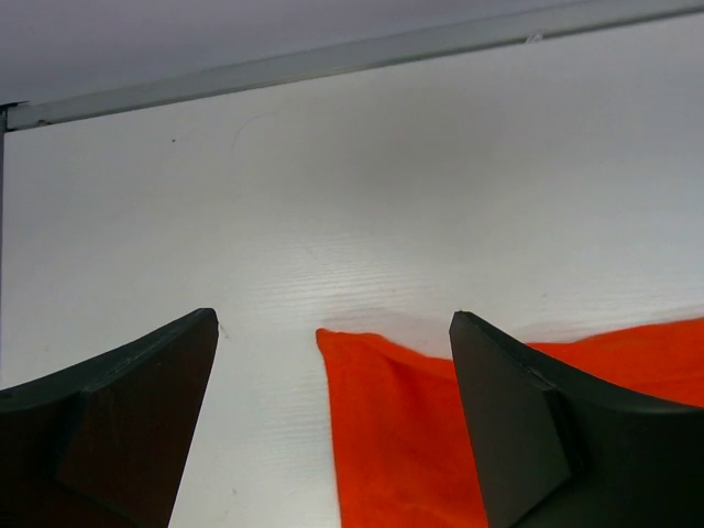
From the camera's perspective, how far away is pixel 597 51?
0.307 metres

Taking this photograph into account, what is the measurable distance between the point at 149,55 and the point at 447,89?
23.9 cm

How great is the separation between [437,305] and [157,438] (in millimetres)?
224

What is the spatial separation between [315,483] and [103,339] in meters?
0.196

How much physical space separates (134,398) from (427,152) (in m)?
0.272

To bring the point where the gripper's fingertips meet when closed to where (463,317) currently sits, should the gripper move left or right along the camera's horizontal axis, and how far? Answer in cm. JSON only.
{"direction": "right", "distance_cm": 4.2}

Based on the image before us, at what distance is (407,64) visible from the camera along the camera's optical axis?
0.328 m

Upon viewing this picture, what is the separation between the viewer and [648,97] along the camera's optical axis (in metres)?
0.298

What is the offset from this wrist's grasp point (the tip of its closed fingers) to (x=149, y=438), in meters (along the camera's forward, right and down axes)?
(-0.048, -0.042, 0.023)

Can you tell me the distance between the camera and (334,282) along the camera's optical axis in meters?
0.313

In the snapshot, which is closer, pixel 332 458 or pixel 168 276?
pixel 332 458

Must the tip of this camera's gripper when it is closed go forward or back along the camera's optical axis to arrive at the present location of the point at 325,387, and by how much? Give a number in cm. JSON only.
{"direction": "forward", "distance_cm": 15.4}

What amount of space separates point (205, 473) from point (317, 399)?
9.9 centimetres

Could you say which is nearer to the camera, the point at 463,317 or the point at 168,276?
the point at 463,317

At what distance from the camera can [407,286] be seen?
1.000 ft

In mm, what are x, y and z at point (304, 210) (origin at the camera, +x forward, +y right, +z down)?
(324, -33, -45)

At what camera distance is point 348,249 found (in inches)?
12.40

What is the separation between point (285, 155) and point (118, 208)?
0.476ft

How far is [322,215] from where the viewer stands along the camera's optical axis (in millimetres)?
322

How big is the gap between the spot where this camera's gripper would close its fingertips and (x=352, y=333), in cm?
15.9

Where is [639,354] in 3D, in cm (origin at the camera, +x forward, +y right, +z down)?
(26.8, 18.4, 5.3)

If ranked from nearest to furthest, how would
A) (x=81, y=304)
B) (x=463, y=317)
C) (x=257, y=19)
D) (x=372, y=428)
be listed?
1. (x=463, y=317)
2. (x=372, y=428)
3. (x=257, y=19)
4. (x=81, y=304)

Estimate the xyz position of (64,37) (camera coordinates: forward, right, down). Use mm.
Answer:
(316, -211, -173)

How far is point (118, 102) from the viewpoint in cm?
36.8

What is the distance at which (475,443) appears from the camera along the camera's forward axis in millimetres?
122

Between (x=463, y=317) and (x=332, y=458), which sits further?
(x=332, y=458)

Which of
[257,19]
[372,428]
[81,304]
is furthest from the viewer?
[81,304]
